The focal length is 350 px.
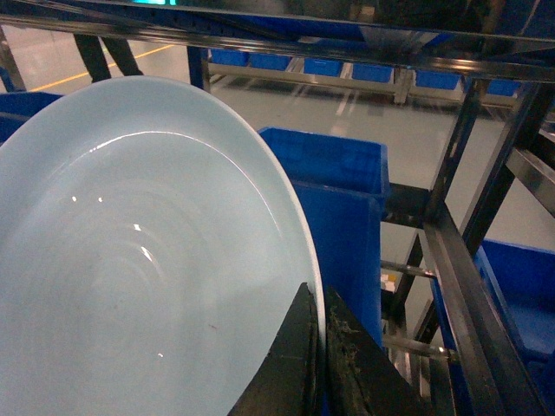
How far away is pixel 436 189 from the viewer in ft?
2.927

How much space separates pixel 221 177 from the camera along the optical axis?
124mm

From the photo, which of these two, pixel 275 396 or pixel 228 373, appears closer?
pixel 275 396

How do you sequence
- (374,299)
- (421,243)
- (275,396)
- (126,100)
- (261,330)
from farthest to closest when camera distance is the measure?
(421,243) > (374,299) > (126,100) > (261,330) > (275,396)

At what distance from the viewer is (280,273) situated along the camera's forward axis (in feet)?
0.348

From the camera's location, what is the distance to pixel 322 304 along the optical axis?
86 millimetres

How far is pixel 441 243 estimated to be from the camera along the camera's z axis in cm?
79.6

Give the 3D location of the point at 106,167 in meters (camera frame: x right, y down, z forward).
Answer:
(-0.074, -0.020, 0.145)

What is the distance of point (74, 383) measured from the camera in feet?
0.426

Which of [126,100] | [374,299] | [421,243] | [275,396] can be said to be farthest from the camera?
[421,243]

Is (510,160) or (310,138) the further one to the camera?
(310,138)

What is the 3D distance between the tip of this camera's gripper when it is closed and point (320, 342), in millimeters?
18

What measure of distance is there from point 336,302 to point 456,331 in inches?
21.99

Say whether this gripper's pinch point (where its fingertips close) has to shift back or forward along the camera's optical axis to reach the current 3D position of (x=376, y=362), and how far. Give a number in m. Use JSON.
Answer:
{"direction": "back", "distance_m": 0.031}

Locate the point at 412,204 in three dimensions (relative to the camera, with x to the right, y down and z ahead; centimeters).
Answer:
(34.9, -3.0, 93.1)

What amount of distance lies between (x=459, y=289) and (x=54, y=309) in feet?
2.134

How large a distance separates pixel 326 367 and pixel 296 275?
0.025 metres

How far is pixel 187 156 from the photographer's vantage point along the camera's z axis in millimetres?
131

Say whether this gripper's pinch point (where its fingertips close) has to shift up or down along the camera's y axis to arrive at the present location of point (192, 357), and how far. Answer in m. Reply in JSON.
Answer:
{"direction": "down", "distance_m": 0.027}

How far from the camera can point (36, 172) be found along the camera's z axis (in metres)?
0.147

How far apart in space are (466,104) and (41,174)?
2.753 ft

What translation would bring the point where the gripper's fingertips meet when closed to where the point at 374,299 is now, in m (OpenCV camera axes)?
(0.068, 0.048, 0.191)

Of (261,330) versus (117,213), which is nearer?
(261,330)

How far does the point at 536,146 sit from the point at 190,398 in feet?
2.833

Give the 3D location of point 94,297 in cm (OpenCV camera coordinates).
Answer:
(-7.6, 3.3, 14.0)

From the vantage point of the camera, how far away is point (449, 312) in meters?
0.597

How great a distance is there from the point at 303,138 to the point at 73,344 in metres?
0.878
